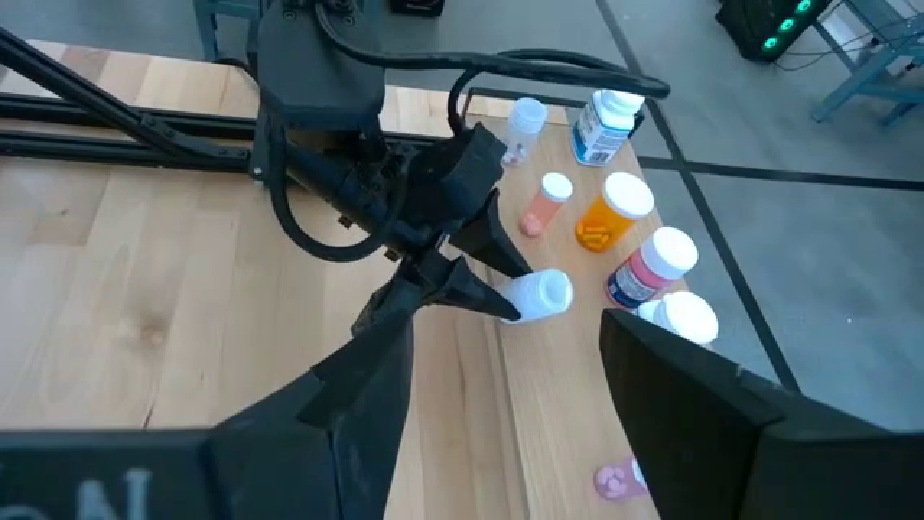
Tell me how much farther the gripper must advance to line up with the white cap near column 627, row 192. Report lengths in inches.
About 11.4 in.

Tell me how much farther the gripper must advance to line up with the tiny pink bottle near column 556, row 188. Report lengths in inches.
About 10.9 in.

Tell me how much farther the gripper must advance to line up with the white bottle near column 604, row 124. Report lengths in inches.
About 14.4 in.

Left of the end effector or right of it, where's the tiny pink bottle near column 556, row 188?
Right.

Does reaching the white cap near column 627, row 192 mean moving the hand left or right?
Right.

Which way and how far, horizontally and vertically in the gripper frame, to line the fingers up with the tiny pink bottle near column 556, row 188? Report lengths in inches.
2.6 in to the right, 1.0 in down.

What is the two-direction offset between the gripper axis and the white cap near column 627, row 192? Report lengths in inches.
5.0 in to the right, 1.2 in down.

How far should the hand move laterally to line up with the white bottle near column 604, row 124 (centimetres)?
12.5 cm to the right.

